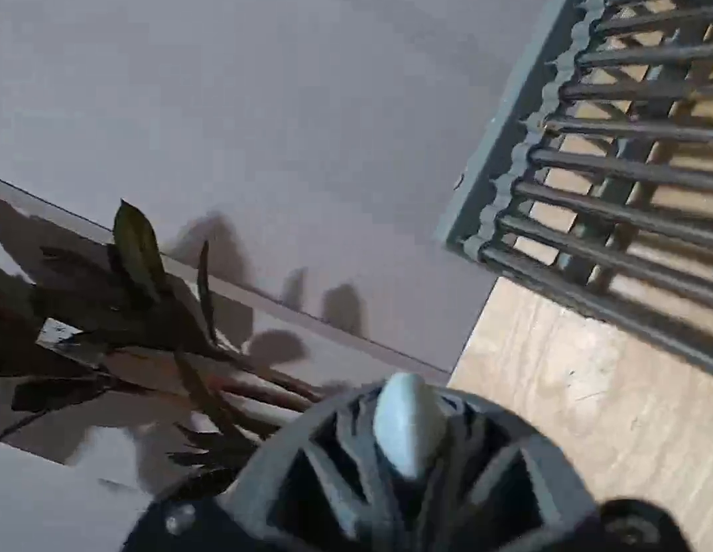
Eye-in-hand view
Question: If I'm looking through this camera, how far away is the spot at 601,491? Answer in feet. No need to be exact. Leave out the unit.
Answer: 1

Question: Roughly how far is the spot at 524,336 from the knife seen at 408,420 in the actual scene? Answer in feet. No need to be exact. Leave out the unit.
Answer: 1

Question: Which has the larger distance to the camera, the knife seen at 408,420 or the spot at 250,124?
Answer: spot at 250,124

